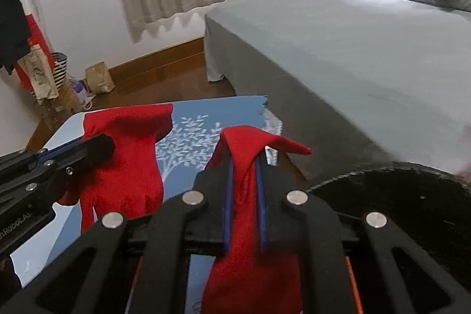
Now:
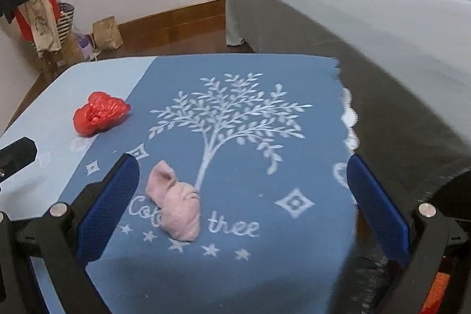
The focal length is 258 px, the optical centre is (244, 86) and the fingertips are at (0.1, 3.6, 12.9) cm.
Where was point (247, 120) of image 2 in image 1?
[192, 150]
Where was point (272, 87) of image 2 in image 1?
[213, 125]
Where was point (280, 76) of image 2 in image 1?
[220, 116]
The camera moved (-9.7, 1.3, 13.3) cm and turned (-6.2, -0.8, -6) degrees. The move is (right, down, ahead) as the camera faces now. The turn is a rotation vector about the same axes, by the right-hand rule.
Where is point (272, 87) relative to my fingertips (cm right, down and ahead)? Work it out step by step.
Same point in image 1: (213, 125)
Lens distortion: small
With the camera's turn undone = (213, 125) rotated by (6.2, 0.8, 6) degrees = (215, 94)
Parallax in x = 215 − 272 = -57 px
Pixels from centre = 215 − 244 = -29 px
Depth = (focal length × move right − pixels from centre × move ahead) ÷ parallax = (258 × (-9.7) − (-29) × 13.3) ÷ (-57) = (-2502.6 − (-385.7)) ÷ (-57) = -2116.9 ÷ (-57) = 37.1 cm
Right of the camera = (x − centre x) × depth ÷ focal length = (272 − 244) × 37.1 ÷ 258 = 4.0 cm
Down from the camera = (y − centre y) × depth ÷ focal length = (87 − 86) × 37.1 ÷ 258 = 0.1 cm
From the fingertips = (right, down, depth) − fingertips = (4.0, 0.1, 37.1) − (0.1, 3.6, 12.9) = (3.9, -3.5, 24.2) cm
Between the fingers? no
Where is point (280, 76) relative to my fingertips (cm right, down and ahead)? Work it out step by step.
Same point in image 1: (220, 116)
Lens distortion: small
With the camera's turn undone = (220, 116) rotated by (6.2, 0.8, 6) degrees = (222, 86)
Parallax in x = 222 − 280 = -58 px
Pixels from centre = 222 − 244 = -22 px
Depth = (focal length × move right − pixels from centre × move ahead) ÷ parallax = (258 × (-9.7) − (-22) × 13.3) ÷ (-58) = (-2502.6 − (-292.6)) ÷ (-58) = -2210 ÷ (-58) = 38.1 cm
Right of the camera = (x − centre x) × depth ÷ focal length = (280 − 244) × 38.1 ÷ 258 = 5.3 cm
Down from the camera = (y − centre y) × depth ÷ focal length = (76 − 86) × 38.1 ÷ 258 = -1.5 cm
From the fingertips = (right, down, depth) − fingertips = (5.3, -1.5, 38.1) − (0.1, 3.6, 12.9) = (5.2, -5.1, 25.2) cm
Between the fingers? no
